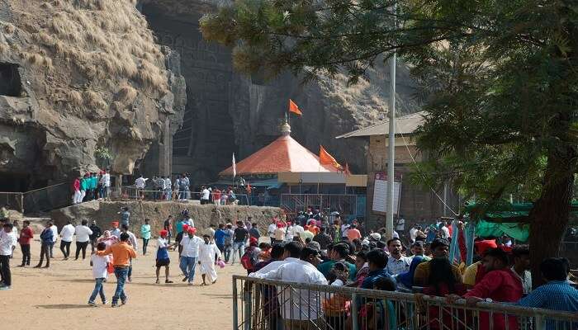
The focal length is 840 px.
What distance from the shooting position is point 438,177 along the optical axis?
7984mm

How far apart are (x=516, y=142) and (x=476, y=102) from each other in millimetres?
543

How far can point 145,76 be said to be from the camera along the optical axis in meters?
39.1

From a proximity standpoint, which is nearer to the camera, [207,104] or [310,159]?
[310,159]

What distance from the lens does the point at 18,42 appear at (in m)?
34.6

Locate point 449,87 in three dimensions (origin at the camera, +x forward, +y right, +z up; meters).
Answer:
(7.73, 1.47, 0.72)

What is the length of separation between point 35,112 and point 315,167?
13.4 metres

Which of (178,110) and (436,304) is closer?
(436,304)

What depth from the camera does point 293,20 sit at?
8000 mm

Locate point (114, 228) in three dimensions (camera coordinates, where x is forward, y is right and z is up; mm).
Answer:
(24719, -5122, -1853)

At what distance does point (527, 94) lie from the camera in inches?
236

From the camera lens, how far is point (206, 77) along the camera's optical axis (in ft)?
166

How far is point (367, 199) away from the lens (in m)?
40.4

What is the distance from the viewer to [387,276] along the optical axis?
307 inches

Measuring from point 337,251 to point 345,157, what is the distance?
36.4 meters

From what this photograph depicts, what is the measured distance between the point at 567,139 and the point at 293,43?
10.9ft

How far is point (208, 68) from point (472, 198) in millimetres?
41716

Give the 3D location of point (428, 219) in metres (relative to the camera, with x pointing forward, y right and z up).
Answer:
(37.34, 6.17, -2.40)

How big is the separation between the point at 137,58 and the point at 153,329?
91.8ft

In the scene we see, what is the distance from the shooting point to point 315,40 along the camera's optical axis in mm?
8195

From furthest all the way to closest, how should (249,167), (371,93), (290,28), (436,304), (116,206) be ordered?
(371,93) → (249,167) → (116,206) → (290,28) → (436,304)

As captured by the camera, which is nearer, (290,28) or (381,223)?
(290,28)

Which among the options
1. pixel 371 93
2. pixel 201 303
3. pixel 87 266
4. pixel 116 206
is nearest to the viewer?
pixel 201 303
